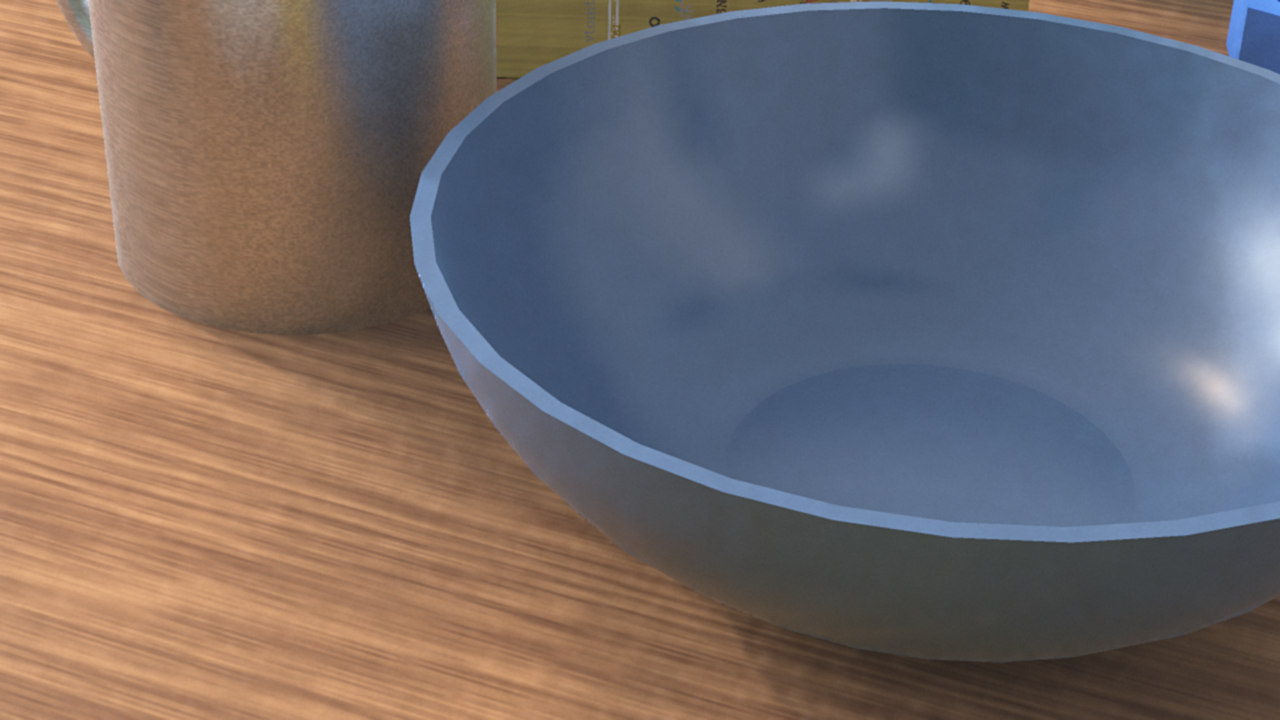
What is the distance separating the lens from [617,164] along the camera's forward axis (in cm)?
37.8

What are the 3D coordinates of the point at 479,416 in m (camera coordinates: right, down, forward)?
(-0.026, 0.009, 0.369)

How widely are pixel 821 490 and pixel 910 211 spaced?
6.9 centimetres

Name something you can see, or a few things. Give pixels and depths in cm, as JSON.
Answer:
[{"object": "bowl", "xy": [887, 317], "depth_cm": 38.8}]

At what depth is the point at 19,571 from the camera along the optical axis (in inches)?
13.04

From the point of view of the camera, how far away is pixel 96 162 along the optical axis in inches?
17.45

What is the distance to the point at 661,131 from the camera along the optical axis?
0.383 m

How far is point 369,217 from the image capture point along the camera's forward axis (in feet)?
1.251

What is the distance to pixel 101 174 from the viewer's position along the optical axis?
43.9 centimetres

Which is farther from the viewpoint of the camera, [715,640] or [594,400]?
[594,400]

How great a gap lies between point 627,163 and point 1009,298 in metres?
0.070

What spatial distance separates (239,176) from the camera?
374 mm

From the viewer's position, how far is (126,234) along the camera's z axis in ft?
1.303

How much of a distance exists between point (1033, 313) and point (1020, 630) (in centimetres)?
11.8

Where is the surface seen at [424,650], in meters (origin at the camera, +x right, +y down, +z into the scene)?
(-0.031, 0.041, 0.318)

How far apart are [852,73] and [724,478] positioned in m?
0.144

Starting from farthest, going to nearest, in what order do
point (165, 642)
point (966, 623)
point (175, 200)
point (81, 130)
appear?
point (81, 130) > point (175, 200) > point (165, 642) > point (966, 623)

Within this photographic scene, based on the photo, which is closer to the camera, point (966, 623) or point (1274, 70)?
point (966, 623)
